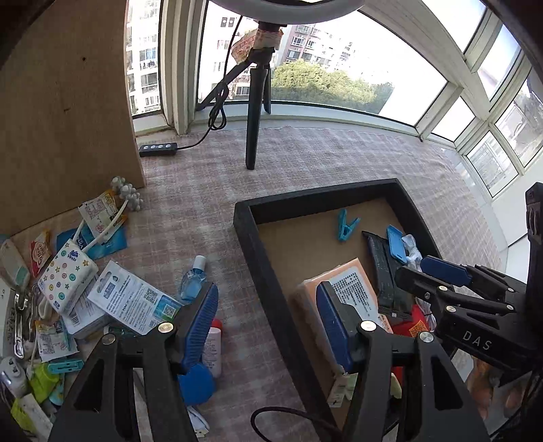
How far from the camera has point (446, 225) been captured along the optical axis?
416 mm

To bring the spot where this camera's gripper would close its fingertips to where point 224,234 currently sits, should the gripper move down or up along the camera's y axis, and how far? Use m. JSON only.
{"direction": "up", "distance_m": 0.028}

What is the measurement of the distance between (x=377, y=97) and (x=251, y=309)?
648mm

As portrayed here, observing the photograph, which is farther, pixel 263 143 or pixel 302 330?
pixel 263 143

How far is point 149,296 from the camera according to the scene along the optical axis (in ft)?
0.628

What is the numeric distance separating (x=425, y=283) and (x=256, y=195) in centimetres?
24.6

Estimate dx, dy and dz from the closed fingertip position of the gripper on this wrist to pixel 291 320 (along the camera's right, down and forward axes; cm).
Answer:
(2.2, 5.3, 5.6)

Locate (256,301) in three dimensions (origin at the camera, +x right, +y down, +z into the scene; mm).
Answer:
(-14, 84, 235)

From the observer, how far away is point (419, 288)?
0.124 m

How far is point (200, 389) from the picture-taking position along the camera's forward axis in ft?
0.476

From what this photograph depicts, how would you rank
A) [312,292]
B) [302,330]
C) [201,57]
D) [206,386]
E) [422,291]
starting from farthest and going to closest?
[201,57] → [302,330] → [312,292] → [206,386] → [422,291]

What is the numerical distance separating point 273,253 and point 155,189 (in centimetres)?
19.5

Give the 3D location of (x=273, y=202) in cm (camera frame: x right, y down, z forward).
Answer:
(0.6, -3.3, 25.2)

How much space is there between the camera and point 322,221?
0.310 meters

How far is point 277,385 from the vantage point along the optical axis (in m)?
0.191

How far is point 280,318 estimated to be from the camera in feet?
0.619

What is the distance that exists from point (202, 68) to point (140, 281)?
0.355 m

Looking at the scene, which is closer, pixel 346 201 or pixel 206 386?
pixel 206 386

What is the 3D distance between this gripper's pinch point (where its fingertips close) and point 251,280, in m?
0.120

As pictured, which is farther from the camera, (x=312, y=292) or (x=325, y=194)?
(x=325, y=194)

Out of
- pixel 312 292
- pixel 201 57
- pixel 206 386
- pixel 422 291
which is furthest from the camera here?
pixel 201 57

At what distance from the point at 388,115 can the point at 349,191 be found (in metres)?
0.515

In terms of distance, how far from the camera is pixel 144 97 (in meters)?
0.275

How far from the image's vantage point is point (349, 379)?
19.3cm

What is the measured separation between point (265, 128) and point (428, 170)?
22.04 inches

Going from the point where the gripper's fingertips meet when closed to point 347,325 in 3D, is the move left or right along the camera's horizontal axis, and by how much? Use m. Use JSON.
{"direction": "right", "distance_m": 0.033}

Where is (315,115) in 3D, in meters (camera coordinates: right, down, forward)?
(0.112, -0.273, 0.442)
